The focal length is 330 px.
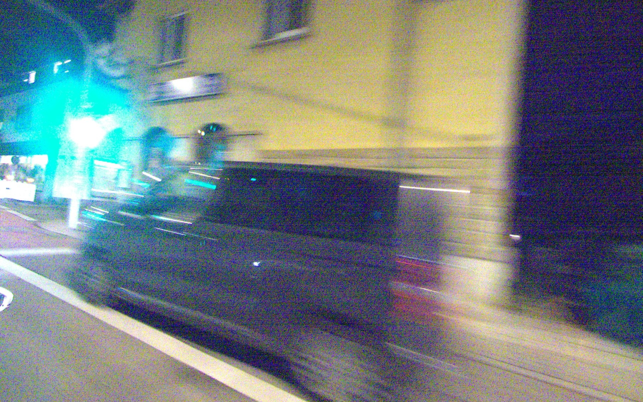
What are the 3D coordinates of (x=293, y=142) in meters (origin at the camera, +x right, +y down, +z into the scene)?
(-0.67, -1.47, 7.42)

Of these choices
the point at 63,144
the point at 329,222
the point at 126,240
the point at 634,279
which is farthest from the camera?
the point at 63,144

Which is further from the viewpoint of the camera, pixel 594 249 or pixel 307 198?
pixel 594 249

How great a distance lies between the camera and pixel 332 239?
2.54m

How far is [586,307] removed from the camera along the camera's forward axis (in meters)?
7.11

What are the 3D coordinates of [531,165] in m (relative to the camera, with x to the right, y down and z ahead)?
(31.24, -6.37, 49.41)

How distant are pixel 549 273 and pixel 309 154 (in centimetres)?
1109

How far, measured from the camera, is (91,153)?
69.2 feet

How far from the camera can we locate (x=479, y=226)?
548 centimetres

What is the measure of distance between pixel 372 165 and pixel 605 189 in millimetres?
16929

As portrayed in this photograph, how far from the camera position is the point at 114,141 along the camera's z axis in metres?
22.3

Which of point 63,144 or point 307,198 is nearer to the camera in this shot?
point 307,198

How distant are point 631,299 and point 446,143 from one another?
4597mm

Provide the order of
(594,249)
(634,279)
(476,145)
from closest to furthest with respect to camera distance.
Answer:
(476,145), (634,279), (594,249)

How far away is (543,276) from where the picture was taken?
11461 mm

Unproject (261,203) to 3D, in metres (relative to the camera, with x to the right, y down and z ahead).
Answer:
(-0.55, -0.06, 2.93)

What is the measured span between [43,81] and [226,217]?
2750cm

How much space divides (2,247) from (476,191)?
29.4 feet

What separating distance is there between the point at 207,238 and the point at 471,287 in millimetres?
4318

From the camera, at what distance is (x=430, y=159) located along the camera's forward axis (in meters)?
5.91

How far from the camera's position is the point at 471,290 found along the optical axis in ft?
17.8

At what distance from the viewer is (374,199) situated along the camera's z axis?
8.47 feet

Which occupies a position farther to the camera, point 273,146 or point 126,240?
point 273,146
